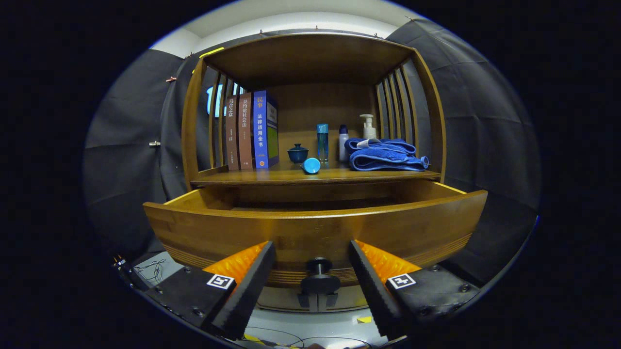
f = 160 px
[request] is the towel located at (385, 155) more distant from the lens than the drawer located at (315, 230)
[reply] yes
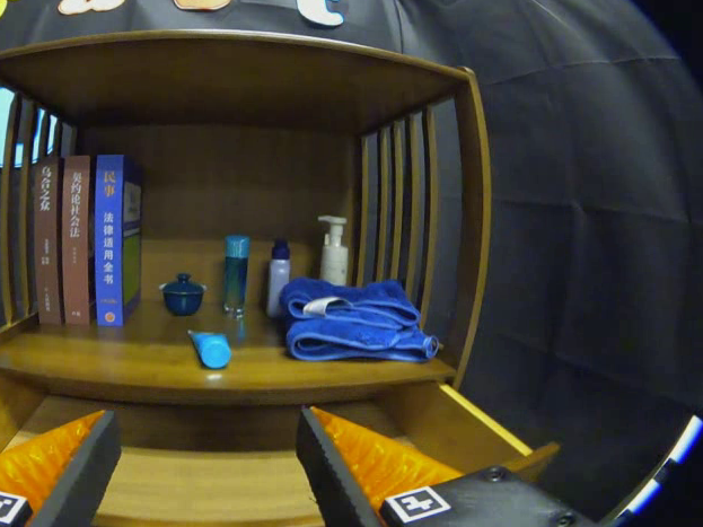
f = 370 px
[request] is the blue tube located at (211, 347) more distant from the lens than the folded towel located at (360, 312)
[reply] no
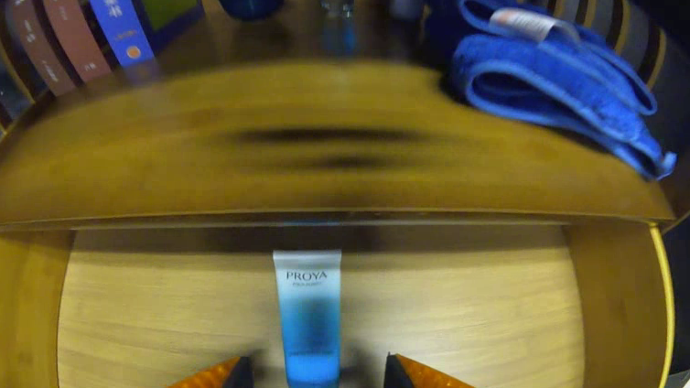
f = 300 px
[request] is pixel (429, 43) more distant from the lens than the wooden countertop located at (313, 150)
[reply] yes
